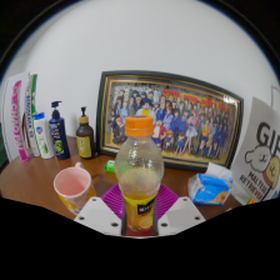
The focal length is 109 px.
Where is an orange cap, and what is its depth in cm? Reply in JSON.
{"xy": [139, 127], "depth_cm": 8.6}
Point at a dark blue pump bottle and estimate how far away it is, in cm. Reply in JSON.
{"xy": [59, 133], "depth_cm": 33.4}
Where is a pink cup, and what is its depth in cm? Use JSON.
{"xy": [73, 189], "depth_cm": 22.7}
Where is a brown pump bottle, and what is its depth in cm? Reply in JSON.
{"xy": [85, 135], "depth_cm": 37.2}
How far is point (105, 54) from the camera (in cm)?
39.5
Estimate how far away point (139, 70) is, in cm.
34.3
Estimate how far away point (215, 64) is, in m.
0.313
